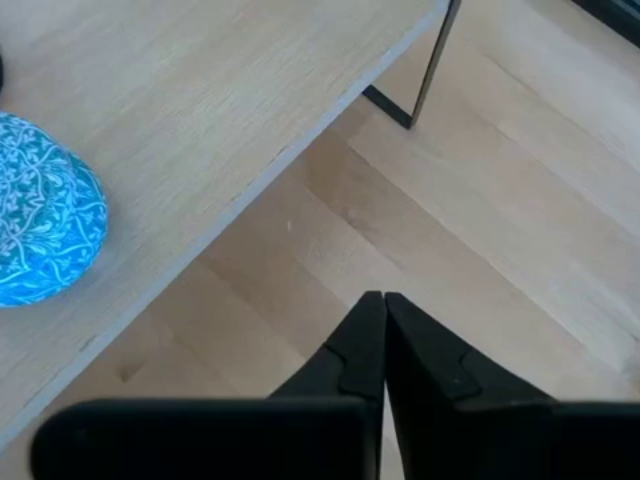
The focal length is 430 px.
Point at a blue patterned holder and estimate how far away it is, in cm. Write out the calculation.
Pixel: (15, 208)
Opposite edges: (14, 116), (14, 306)
Apparent size = 306 − 116 = 190 px
Real size ≈ 6.1 cm
Distance from the camera = focal length × real size ÷ apparent size = 430 × 6.1 ÷ 190 = 13.8 cm
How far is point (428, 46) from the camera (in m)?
0.366
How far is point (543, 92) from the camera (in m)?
0.359
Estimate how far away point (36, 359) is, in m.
0.158
